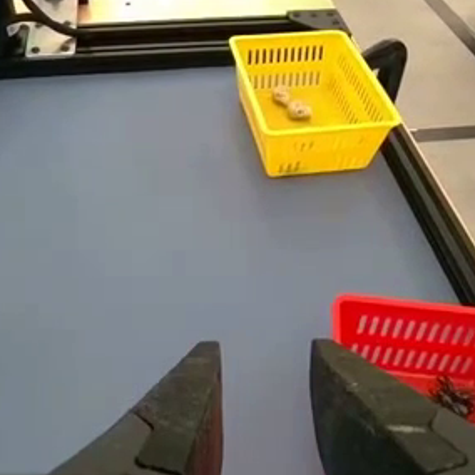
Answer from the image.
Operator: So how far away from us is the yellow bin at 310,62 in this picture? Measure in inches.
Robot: The yellow bin at 310,62 sits about 21.1 in away.
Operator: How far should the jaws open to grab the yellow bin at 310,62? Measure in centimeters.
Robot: 11.8 cm wide.
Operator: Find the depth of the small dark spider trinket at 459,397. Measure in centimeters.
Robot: About 32.7 cm from the camera.
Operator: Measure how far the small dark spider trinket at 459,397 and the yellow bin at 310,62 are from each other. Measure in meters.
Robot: It's about 0.358 m.
